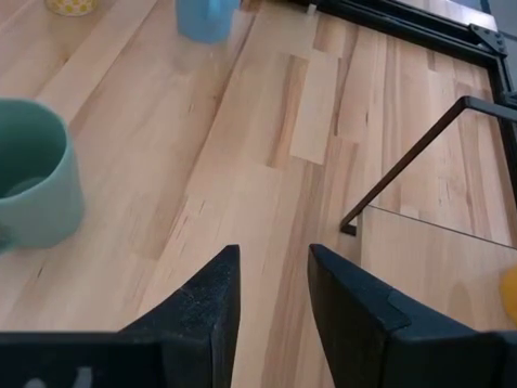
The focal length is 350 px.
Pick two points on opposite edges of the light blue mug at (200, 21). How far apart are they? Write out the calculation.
True size ≈ 7.4 cm
Endpoints: (177, 21), (231, 21)
Size in pixels = 231 - 177 = 54 px
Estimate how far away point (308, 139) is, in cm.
41.9
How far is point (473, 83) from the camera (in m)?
0.548
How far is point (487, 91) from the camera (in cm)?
54.6
